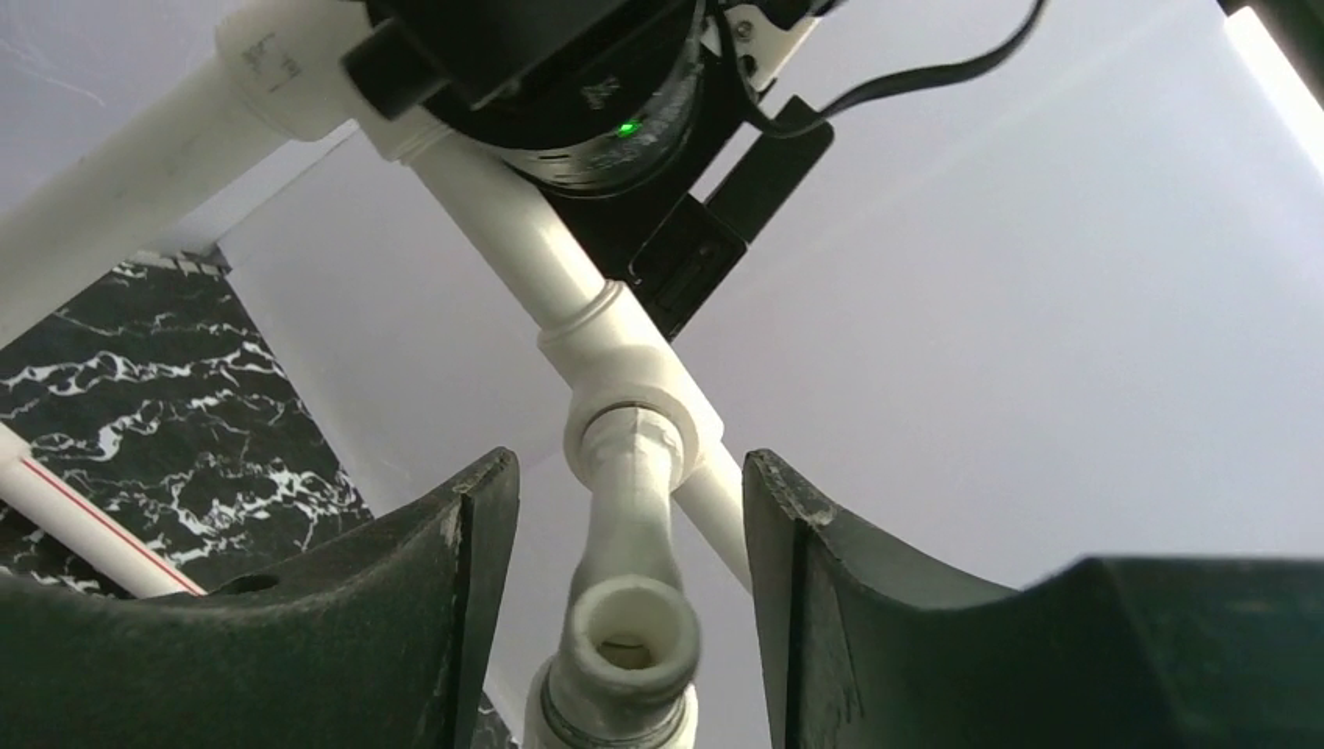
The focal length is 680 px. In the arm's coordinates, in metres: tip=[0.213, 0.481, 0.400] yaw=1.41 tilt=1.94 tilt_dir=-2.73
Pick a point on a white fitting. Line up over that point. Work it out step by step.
White fitting: pixel (200, 139)
Going straight down, the gripper lands: below the image
Gap right in the image ≈ -0.125 m
Gap up in the image ≈ 0.041 m
Image right, in the arm's axes = (cos(yaw), sin(yaw)) = (cos(1.41), sin(1.41)) = (0.160, 0.987)
Image up, in the arm's axes = (-sin(yaw), cos(yaw)) = (-0.987, 0.160)
Move = gap right * image right + gap up * image up = -0.125 * (0.160, 0.987) + 0.041 * (-0.987, 0.160) = (-0.060, -0.117) m
Target = tip + move = (0.213, 0.481) + (-0.060, -0.117) = (0.153, 0.364) m
Distance to move = sqrt((-0.060)^2 + (-0.117)^2) = 0.131 m
Lined up already (within 0.02 m)? 0.131 >= 0.02, so no
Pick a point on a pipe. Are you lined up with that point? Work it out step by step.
Pipe: pixel (39, 495)
Going straight down, the gripper lands: below the image
Gap right in the image ≈ -0.131 m
Gap up in the image ≈ 0.234 m
Image right, in the arm's axes = (cos(yaw), sin(yaw)) = (cos(1.41), sin(1.41)) = (0.160, 0.987)
Image up, in the arm's axes = (-sin(yaw), cos(yaw)) = (-0.987, 0.160)
Move = gap right * image right + gap up * image up = -0.131 * (0.160, 0.987) + 0.234 * (-0.987, 0.160) = (-0.252, -0.092) m
Target = tip + move = (0.213, 0.481) + (-0.252, -0.092) = (-0.039, 0.389) m
Distance to move = sqrt((-0.252)^2 + (-0.092)^2) = 0.268 m
Lined up (within 0.02 m)? 0.268 >= 0.02, so no
